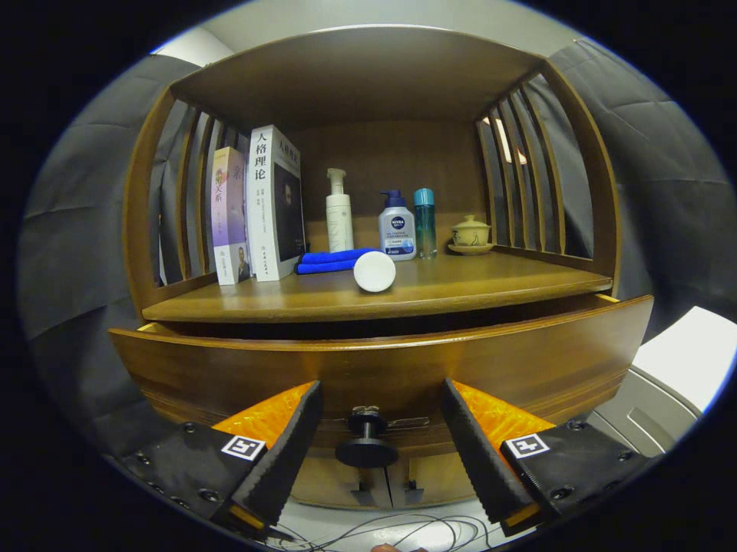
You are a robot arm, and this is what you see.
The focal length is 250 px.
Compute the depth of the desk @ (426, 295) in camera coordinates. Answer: ~195 mm
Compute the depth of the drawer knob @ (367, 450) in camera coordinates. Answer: ~101 mm
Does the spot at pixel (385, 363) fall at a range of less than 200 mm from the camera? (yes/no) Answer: yes
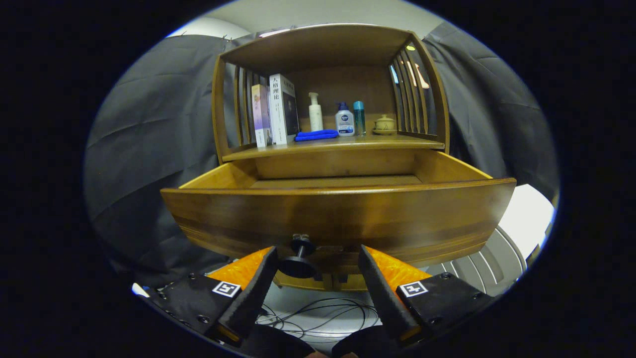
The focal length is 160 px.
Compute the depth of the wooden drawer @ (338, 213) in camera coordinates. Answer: ~136 mm
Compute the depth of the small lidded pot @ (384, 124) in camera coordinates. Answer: ~493 mm
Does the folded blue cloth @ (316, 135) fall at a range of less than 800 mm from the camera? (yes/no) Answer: yes
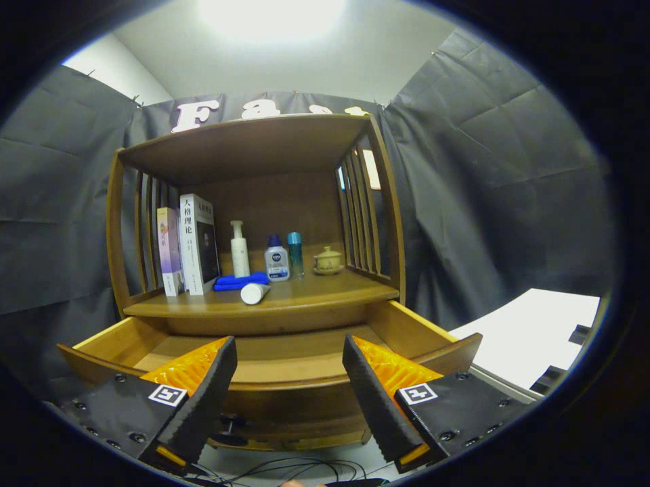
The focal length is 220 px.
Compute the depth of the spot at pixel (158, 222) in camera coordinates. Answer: ~404 mm
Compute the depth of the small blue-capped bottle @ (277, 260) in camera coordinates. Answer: ~565 mm
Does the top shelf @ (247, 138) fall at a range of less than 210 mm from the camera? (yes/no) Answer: no
